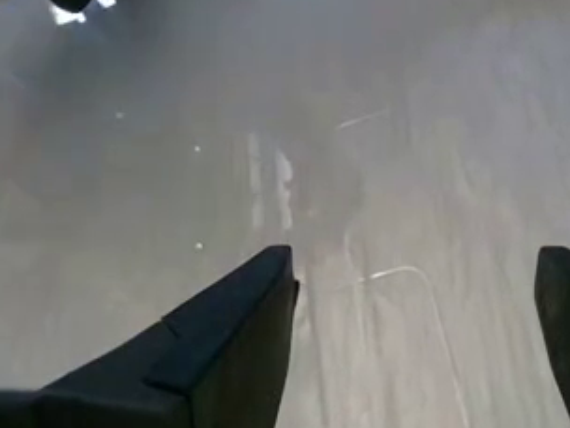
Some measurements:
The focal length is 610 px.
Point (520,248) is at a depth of 18.2 cm.
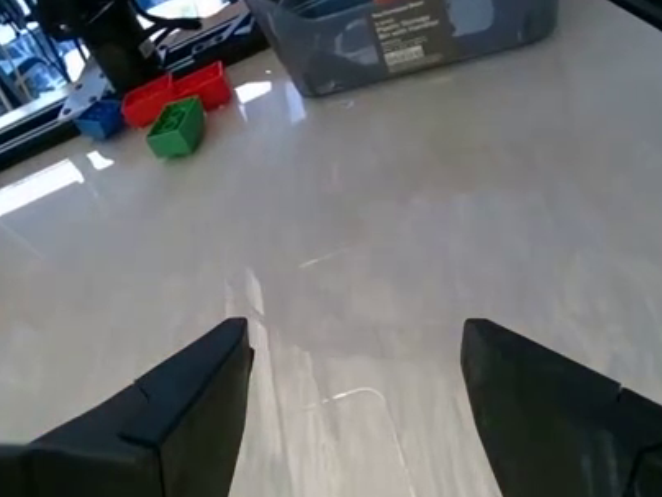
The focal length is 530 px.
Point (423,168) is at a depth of 29.0 cm.
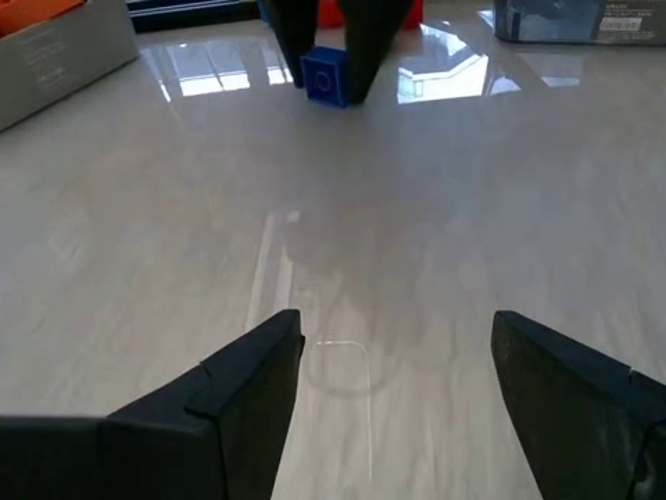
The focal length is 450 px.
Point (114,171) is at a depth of 29.1 cm.
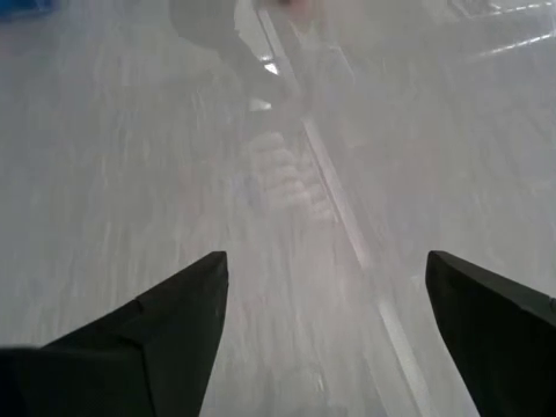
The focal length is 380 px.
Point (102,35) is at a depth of 32.8 cm.
